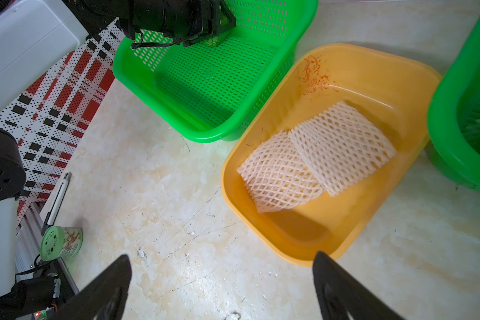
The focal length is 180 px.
Operator: Need to know: does aligning with the yellow tub near [366, 74] require a leftward move of the jaws?
Robot: no
Operator: How far to go forward till I'm level with the yellow tub near [366, 74], in centimeters? Round it. Just the number.
Robot: 20
